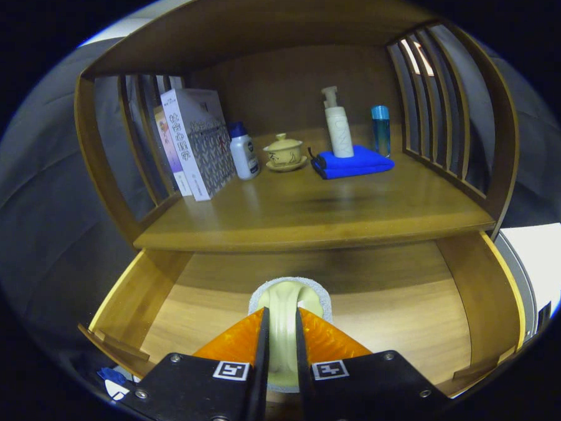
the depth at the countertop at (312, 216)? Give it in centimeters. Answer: Somewhere near 24.6 centimeters.
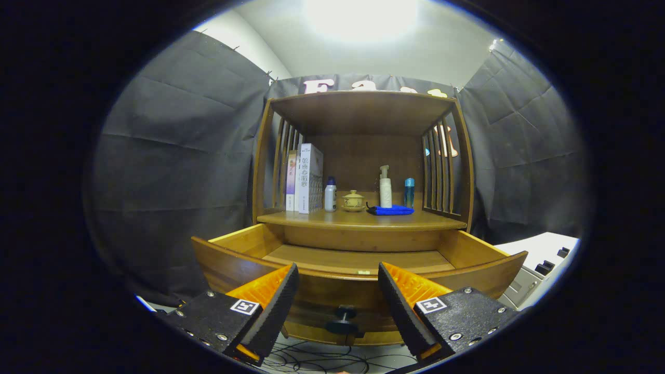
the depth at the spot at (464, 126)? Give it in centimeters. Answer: Somewhere near 31.2 centimeters.
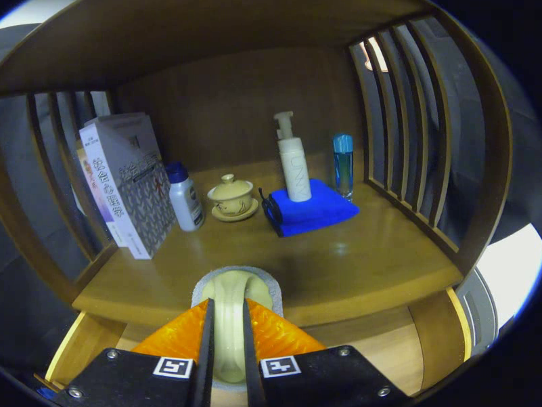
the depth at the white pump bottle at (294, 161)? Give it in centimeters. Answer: Somewhere near 37.6 centimeters.
